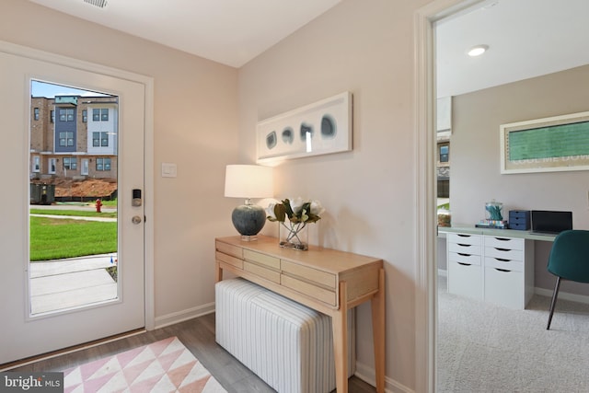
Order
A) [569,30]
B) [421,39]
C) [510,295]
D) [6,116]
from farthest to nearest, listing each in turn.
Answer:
[510,295] > [569,30] > [6,116] > [421,39]

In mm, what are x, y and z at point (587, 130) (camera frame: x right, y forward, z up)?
(2881, 2746, 651)

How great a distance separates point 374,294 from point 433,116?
3.32 ft

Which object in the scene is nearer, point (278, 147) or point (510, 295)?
point (278, 147)

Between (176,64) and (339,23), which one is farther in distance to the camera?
(176,64)

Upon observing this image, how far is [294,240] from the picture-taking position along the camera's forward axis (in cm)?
212

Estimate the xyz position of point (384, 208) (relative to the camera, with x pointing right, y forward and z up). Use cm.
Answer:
(52, 163, -7)

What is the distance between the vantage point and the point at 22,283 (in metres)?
1.86

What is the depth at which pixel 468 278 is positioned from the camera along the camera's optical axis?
3082 millimetres

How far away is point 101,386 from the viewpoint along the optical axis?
1620 mm

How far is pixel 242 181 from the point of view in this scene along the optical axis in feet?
7.32

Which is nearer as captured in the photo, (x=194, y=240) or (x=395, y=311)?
(x=395, y=311)

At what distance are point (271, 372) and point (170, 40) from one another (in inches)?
103

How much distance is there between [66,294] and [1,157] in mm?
1014

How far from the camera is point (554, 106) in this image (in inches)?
116

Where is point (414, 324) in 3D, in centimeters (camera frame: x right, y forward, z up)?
(64, 148, -68)

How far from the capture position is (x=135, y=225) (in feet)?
7.47

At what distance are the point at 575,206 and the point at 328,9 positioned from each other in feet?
10.0

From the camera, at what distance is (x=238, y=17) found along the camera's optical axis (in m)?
2.05

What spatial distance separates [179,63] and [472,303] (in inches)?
147

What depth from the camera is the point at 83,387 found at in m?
1.60

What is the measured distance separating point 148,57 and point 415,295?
267 centimetres

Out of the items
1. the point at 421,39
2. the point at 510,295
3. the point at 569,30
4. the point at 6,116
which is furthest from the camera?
the point at 510,295
